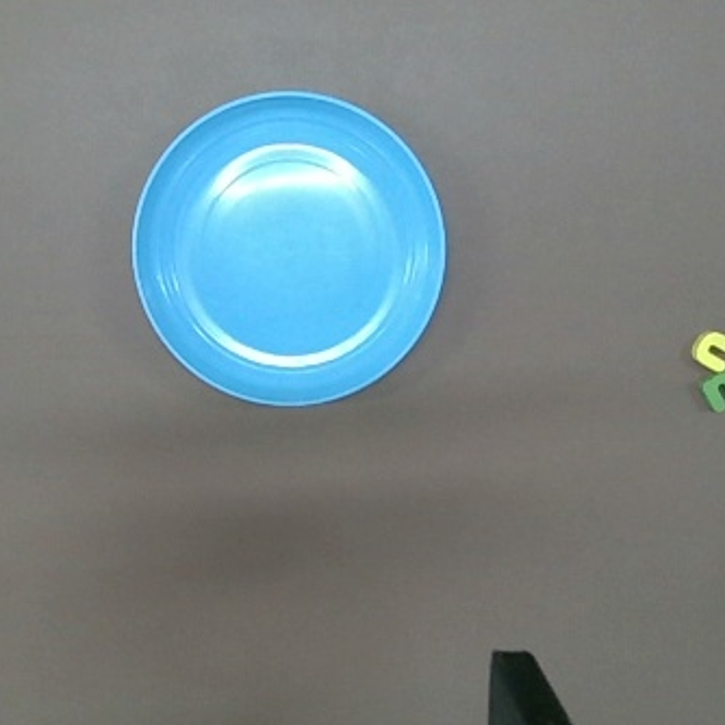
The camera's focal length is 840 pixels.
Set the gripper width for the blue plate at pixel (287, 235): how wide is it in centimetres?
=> 19.6 centimetres
